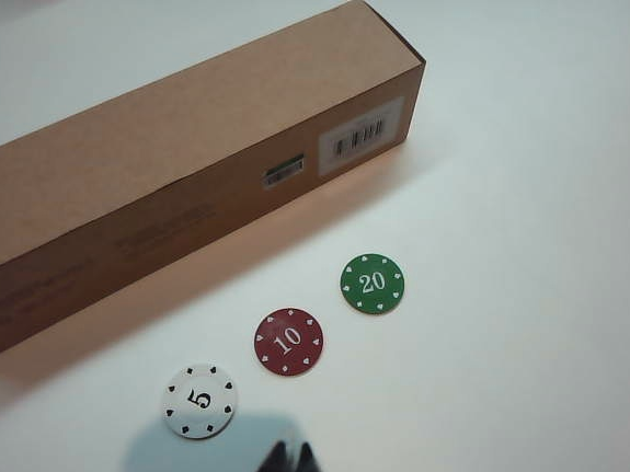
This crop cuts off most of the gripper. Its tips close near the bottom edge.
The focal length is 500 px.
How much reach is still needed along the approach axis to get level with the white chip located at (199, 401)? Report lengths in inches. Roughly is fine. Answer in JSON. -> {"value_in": 5}
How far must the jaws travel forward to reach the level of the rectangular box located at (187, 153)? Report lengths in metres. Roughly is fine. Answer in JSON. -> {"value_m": 0.18}
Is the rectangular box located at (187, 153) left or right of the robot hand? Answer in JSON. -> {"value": "left"}
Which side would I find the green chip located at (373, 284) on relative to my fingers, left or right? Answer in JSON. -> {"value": "right"}
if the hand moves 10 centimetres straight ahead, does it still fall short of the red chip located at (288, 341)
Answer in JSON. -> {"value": true}
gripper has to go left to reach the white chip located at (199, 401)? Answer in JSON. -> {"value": true}
